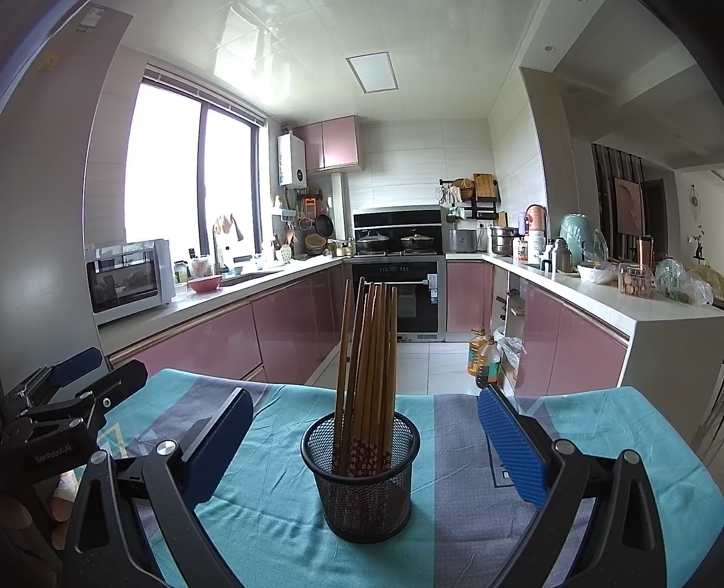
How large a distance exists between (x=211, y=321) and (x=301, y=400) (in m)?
0.66

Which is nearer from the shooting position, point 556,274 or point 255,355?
point 556,274

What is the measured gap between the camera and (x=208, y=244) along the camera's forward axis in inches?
62.50

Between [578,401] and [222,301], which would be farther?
[222,301]

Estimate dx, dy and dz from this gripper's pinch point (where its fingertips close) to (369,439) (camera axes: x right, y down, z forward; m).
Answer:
(0.003, 0.060, 0.067)

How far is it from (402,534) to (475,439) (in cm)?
14.0

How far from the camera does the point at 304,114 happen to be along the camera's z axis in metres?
2.02

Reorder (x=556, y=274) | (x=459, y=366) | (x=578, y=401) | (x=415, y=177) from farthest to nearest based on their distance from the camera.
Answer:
1. (x=415, y=177)
2. (x=459, y=366)
3. (x=556, y=274)
4. (x=578, y=401)

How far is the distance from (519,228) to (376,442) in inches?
73.66

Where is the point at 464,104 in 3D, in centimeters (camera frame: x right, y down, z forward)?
(90.3, -186.7, 185.0)

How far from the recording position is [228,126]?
1586mm

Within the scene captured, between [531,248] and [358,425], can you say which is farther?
[531,248]

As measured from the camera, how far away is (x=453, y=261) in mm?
2107

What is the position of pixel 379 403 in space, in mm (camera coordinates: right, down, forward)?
(12, 69, 205)

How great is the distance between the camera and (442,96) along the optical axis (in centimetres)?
174.1

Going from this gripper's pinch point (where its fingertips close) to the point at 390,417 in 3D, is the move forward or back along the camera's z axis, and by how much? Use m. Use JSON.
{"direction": "forward", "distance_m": 0.074}

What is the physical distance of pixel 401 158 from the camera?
2421 mm

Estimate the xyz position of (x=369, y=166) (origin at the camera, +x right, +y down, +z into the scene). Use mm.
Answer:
(53, -1467, 2517)

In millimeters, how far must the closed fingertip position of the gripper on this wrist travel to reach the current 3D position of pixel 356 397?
86

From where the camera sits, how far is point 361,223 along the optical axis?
2590mm

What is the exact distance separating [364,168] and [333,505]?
2.85 metres

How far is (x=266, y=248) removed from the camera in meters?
2.19

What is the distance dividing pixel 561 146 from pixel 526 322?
1145 millimetres

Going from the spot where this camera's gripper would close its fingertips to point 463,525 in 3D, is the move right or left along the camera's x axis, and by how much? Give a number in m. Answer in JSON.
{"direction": "right", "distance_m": 0.081}

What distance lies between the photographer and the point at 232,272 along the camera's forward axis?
62.16 inches

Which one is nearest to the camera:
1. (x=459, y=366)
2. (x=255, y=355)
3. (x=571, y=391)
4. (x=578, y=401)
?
(x=578, y=401)

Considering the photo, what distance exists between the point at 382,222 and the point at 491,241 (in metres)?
1.02
